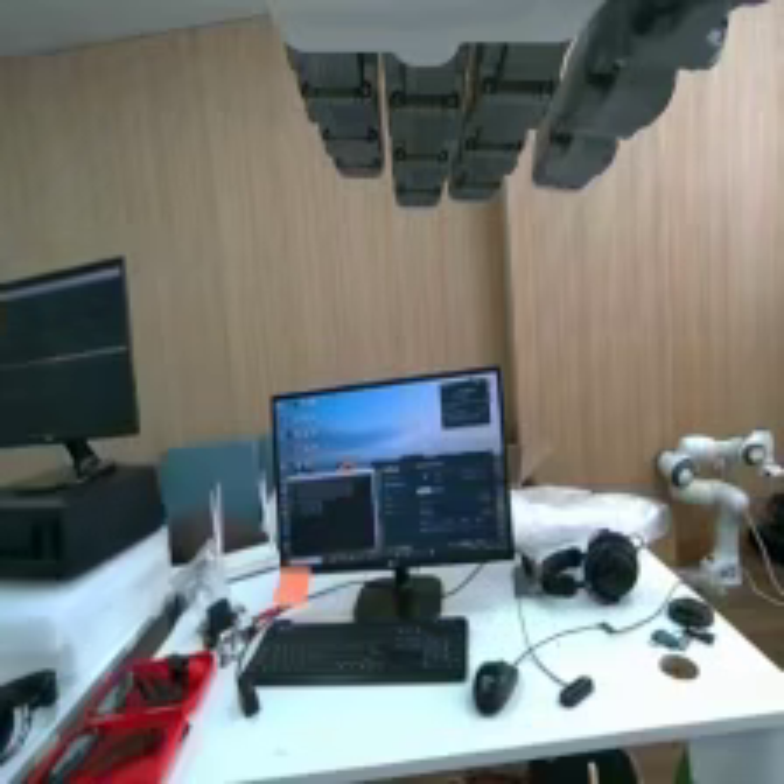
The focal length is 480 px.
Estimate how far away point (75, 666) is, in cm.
98.5
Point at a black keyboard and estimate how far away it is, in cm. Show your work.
Position in the image: (397, 652)
Opposite edges: (257, 652), (467, 652)
Span in pixels = 467 - 257 = 210 px
Physical span ≈ 43.2 cm
Distance = focal length · physical span / span in pixels = 480 · 43.2 / 210 = 98.7 cm
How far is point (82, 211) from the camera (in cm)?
258.2
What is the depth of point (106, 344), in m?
1.136
